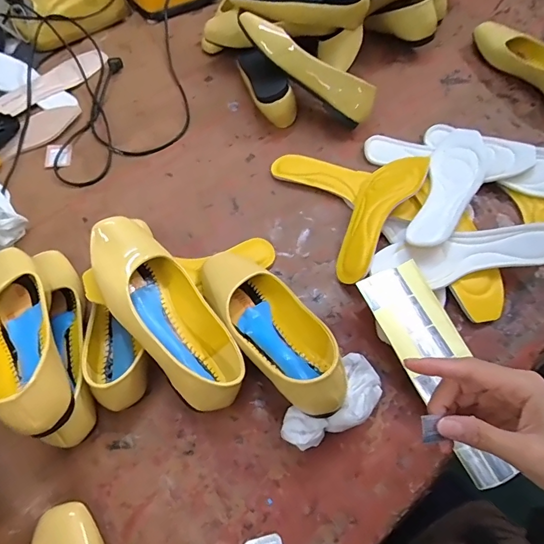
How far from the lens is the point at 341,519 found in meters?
0.409

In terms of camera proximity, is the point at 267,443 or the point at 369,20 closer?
the point at 267,443

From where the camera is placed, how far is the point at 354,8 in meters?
0.650

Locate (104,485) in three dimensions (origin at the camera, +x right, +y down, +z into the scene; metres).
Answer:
(-0.182, 0.233, 0.432)

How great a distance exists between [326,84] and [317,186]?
16.8 cm

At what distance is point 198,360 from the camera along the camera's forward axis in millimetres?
464

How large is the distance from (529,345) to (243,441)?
0.361 m

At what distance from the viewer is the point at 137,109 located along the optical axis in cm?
71.1

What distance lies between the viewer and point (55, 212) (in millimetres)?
606

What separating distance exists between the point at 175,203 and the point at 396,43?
57.3 cm

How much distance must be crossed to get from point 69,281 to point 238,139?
1.150 ft

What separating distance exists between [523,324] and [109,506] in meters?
0.528

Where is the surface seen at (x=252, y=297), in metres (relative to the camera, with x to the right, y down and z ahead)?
(-0.025, 0.033, 0.513)

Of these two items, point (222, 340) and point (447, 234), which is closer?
point (222, 340)

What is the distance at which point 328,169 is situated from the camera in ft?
1.989

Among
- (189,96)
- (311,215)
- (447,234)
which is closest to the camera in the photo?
(447,234)

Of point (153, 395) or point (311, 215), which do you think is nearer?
point (153, 395)

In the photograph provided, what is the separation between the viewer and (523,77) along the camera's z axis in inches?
27.20

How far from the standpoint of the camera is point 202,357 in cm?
47.0

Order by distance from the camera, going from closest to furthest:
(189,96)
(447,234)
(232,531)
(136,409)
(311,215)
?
1. (232,531)
2. (136,409)
3. (447,234)
4. (311,215)
5. (189,96)

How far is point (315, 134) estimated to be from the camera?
681 mm

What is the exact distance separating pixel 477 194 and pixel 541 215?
0.288ft

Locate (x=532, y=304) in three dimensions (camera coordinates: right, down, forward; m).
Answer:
(0.336, 0.042, 0.510)
